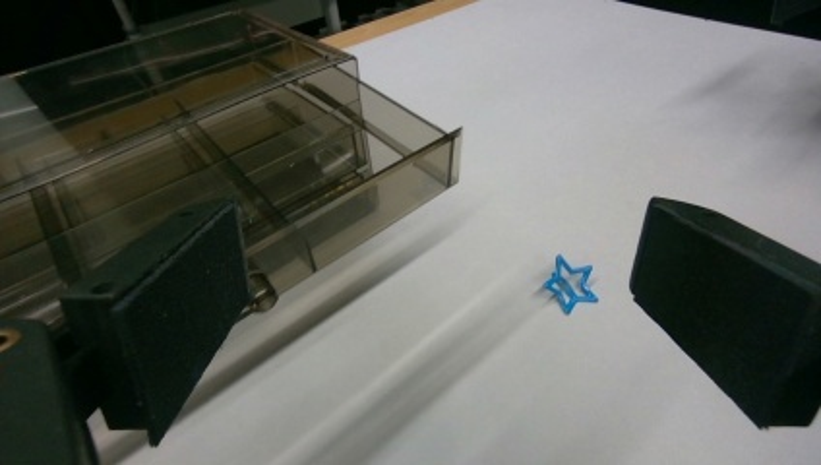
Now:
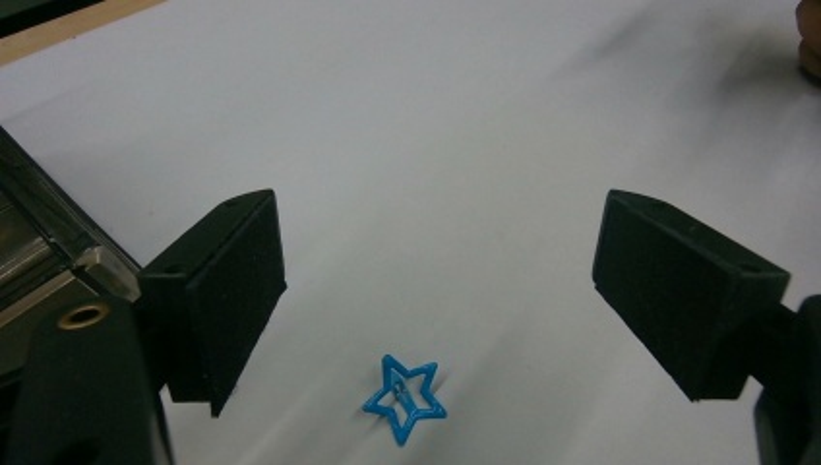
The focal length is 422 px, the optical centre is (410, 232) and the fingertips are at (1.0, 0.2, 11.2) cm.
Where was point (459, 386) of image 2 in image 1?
[607, 287]
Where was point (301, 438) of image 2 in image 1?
[498, 301]
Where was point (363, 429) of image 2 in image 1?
[540, 302]
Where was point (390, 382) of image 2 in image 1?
[560, 274]
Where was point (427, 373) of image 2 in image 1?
[584, 272]
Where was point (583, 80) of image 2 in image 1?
[689, 110]
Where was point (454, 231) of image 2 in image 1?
[595, 197]
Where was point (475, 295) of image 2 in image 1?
[615, 235]
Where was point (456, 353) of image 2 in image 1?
[603, 267]
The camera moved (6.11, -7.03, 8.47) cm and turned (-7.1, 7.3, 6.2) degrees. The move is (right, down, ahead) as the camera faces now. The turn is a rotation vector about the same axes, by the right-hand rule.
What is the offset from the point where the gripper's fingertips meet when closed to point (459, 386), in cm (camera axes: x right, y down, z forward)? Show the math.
Same point in image 1: (607, 287)
Lens distortion: small
Without the rotation = (607, 287) rotated by (7.1, -7.3, -6.2) degrees = (546, 215)
Disparity in y = 215 - 386 = -171 px
Pixels from centre = 215 - 232 = -17 px
Depth = (focal length * move down - pixels from centre * move ahead) / disparity = (422 * (-7.03) - (-17) * 8.47) / (-171) = (-2966.66 - (-143.99)) / (-171) = -2822.67 / (-171) = 16.5 cm
Right of the camera = (x - centre x) * depth / focal length = (459 - 410) * 16.5 / 422 = 1.9 cm
Down from the camera = (y - centre y) * depth / focal length = (386 - 232) * 16.5 / 422 = 6.0 cm
Offset = (right, down, depth) - fingertips = (1.9, 6.0, 16.5) - (1.0, 0.2, 11.2) = (0.9, 5.8, 5.3) cm
Between the fingers? no
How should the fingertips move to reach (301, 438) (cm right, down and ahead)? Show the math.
Same point in image 1: (498, 301)
Lens distortion: small
Without the rotation = (498, 301) rotated by (7.1, -7.3, -6.2) degrees = (446, 241)
Disparity in y = 241 - 438 = -197 px
Pixels from centre = 241 - 232 = 9 px
Depth = (focal length * move down - pixels from centre * move ahead) / disparity = (422 * (-7.03) - 9 * 8.47) / (-197) = (-2966.66 - 76.23) / (-197) = -3042.89 / (-197) = 15.4 cm
Right of the camera = (x - centre x) * depth / focal length = (301 - 410) * 15.4 / 422 = -4.0 cm
Down from the camera = (y - centre y) * depth / focal length = (438 - 232) * 15.4 / 422 = 7.5 cm
Offset = (right, down, depth) - fingertips = (-4.0, 7.5, 15.4) - (1.0, 0.2, 11.2) = (-5.0, 7.3, 4.2) cm
Between the fingers? no
